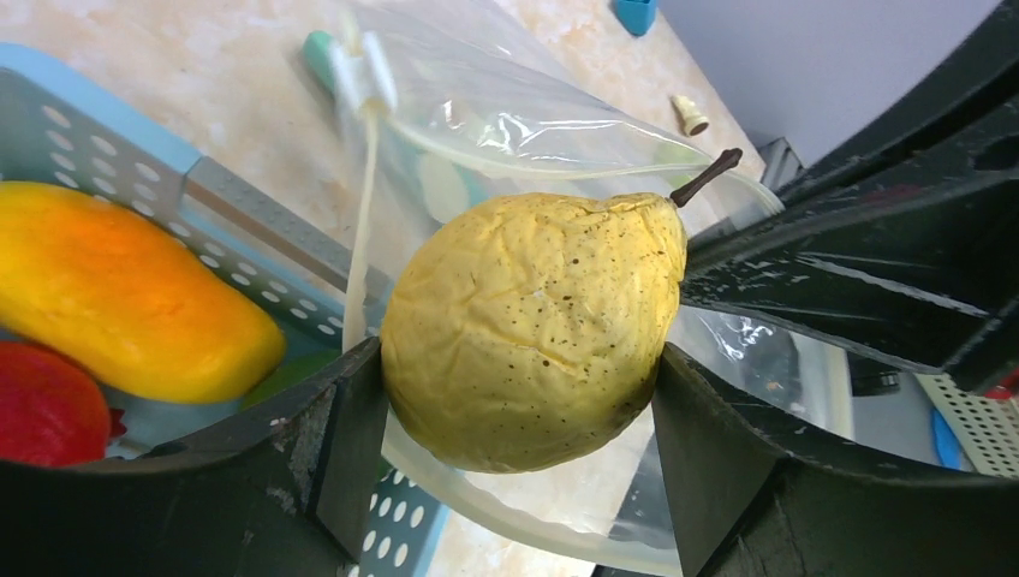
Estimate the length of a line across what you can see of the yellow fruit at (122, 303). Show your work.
Real span ≈ 5.6 cm
Edge pixels: (87, 369), (162, 231)
Apparent span = √((162 - 87)² + (369 - 231)²) = 157 px
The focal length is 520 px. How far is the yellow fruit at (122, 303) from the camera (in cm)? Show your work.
Distance = focal length · real span / apparent span = 520 · 5.6 / 157 = 18.5 cm
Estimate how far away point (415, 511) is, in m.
0.21
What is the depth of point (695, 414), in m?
0.11
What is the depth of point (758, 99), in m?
0.61
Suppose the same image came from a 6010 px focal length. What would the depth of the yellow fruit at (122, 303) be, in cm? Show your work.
Distance = focal length · real span / apparent span = 6010 · 5.6 / 157 = 214.4 cm
